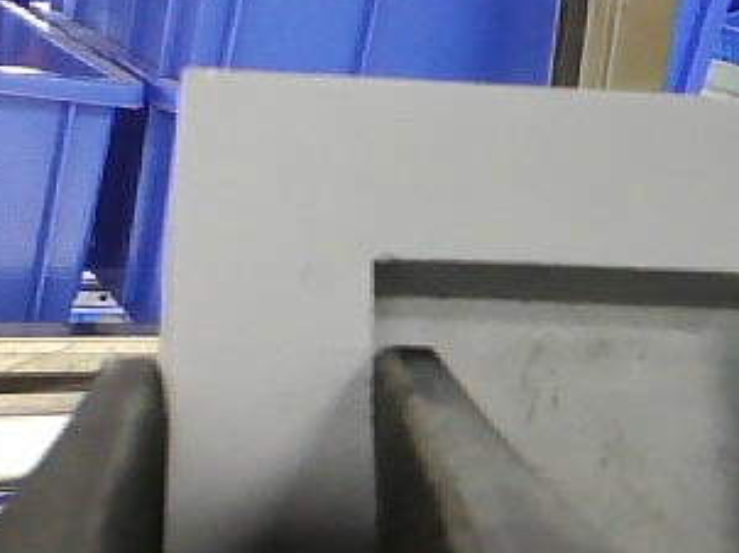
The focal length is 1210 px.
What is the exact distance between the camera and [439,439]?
98 millimetres

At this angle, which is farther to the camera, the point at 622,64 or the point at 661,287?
the point at 622,64

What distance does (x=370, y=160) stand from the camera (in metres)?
0.118

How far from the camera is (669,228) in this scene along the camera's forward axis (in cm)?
12.1

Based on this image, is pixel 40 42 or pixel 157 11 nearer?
pixel 157 11

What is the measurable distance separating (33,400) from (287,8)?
0.290 m

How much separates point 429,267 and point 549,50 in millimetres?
776

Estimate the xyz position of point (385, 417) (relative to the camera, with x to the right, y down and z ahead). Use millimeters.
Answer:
(1, 12, 108)

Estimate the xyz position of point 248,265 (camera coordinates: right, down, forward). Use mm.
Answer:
(-11, -1, 114)

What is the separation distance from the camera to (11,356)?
0.700 m

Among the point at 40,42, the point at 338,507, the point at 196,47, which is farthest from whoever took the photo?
the point at 40,42

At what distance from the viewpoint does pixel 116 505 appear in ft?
0.305

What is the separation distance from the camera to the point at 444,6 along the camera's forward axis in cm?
81.5

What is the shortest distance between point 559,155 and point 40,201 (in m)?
0.649

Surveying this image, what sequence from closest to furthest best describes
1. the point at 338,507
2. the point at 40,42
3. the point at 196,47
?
the point at 338,507 → the point at 196,47 → the point at 40,42

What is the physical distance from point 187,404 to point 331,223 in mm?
22

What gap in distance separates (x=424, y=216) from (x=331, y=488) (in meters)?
0.027

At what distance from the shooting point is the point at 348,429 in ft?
0.367

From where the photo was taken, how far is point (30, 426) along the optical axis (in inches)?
26.96

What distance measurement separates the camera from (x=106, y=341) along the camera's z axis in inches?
28.61

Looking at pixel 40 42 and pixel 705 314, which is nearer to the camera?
pixel 705 314

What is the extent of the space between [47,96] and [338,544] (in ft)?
2.029

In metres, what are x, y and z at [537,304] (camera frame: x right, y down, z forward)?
(0.017, 0.003, 0.123)
